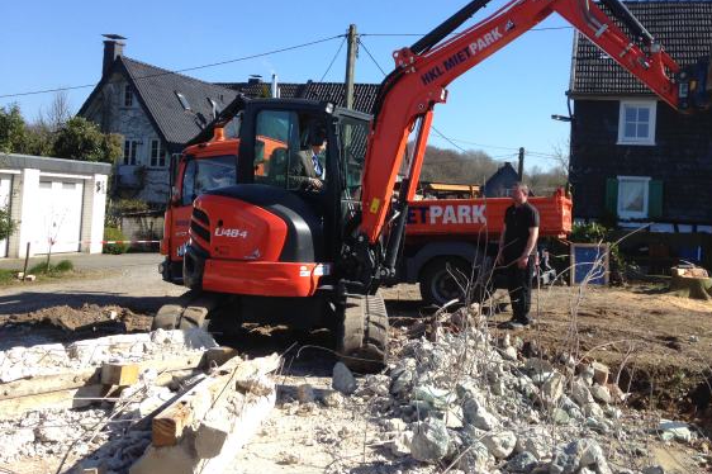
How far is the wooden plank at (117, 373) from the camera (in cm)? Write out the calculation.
Edge pixels: (99, 374), (140, 374)
Actual span ≈ 30.6 cm
Span in the image = 140 − 99 = 41 px
Focal length ≈ 750 px
Depth = focal length × actual span ÷ span in the image = 750 × 30.6 ÷ 41 = 559.8 cm
